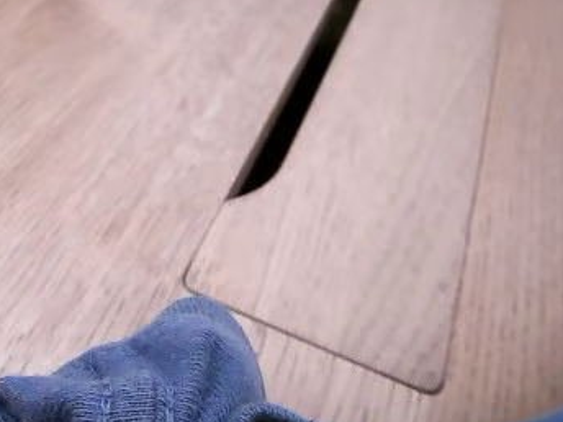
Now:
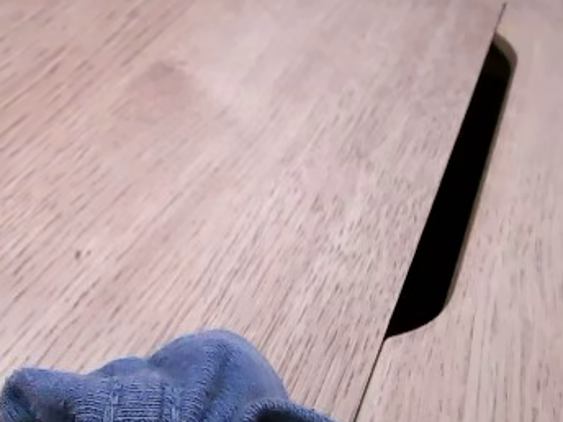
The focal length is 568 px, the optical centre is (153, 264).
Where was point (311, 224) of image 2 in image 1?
[176, 121]
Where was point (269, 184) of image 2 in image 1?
[145, 90]
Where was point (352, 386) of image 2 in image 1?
[194, 236]
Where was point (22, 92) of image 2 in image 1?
out of view
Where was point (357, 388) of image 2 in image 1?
[197, 237]
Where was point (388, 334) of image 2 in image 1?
[226, 198]
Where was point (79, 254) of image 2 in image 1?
out of view
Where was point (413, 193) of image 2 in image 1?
[262, 93]
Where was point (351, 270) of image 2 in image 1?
[203, 154]
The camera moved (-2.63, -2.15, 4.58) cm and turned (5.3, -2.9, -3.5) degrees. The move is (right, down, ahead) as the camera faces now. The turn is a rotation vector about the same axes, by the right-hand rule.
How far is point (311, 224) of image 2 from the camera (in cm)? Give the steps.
In image 1: (176, 121)
Lens distortion: small
Corrected for the turn = (176, 121) rotated by (-5.3, 2.9, 3.5) degrees = (211, 178)
Shift in x = 211 − 311 = -100 px
Pixels from centre = 211 − 153 = 58 px
Depth = (focal length × move right − pixels from centre × move ahead) ÷ shift = (568 × (-2.63) − 58 × 4.58) ÷ (-100) = (-1493.84 − 265.64) ÷ (-100) = -1759.48 ÷ (-100) = 17.6 cm
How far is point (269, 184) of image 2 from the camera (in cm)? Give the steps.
In image 1: (145, 90)
Lens distortion: small
Corrected for the turn = (145, 90) rotated by (-5.3, 2.9, 3.5) degrees = (182, 147)
Shift in x = 182 − 269 = -87 px
Pixels from centre = 182 − 153 = 29 px
Depth = (focal length × move right − pixels from centre × move ahead) ÷ shift = (568 × (-2.63) − 29 × 4.58) ÷ (-87) = (-1493.84 − 132.82) ÷ (-87) = -1626.66 ÷ (-87) = 18.7 cm
